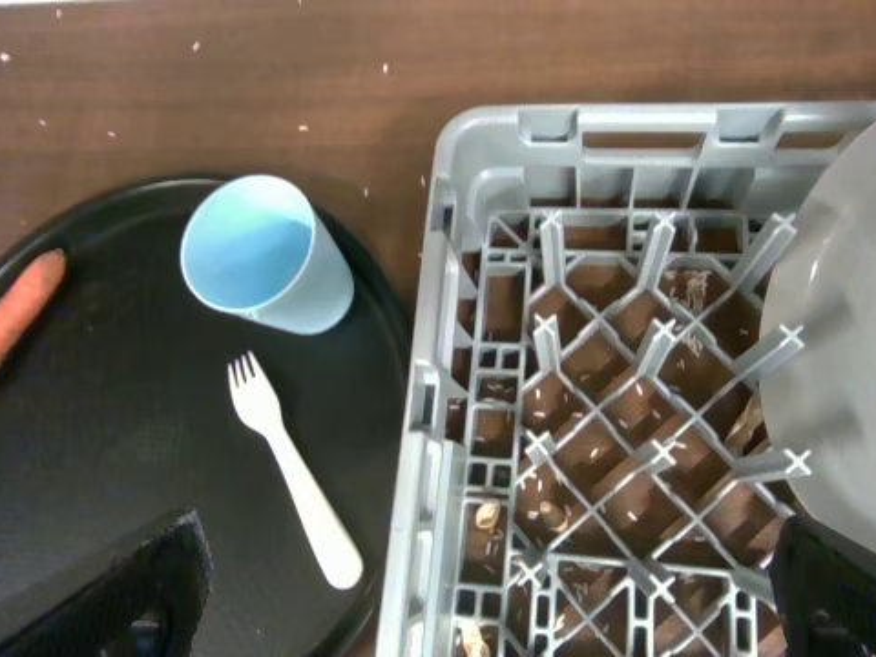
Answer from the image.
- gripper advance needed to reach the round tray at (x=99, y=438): 246 mm
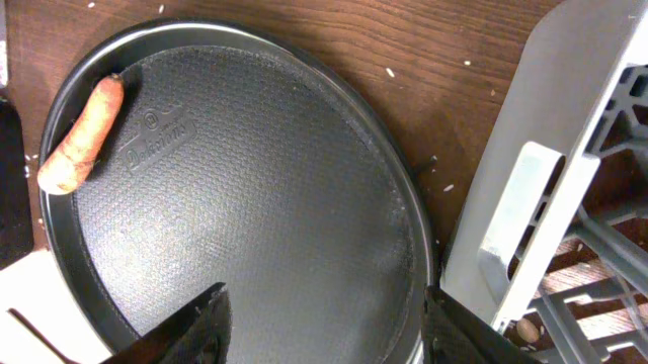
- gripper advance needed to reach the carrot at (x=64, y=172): 182 mm
